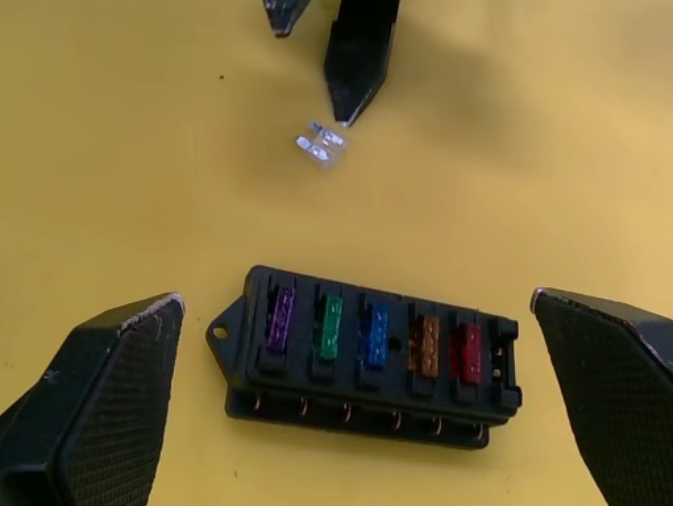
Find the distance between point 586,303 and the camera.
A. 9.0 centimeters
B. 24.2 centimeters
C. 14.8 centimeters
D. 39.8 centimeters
A.
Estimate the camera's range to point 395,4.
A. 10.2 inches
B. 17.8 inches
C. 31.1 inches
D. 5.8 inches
A.
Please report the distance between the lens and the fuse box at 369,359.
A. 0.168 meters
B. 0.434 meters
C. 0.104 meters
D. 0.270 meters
A.
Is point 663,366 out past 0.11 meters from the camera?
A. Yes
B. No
B.
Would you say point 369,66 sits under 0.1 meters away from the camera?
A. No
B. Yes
A.
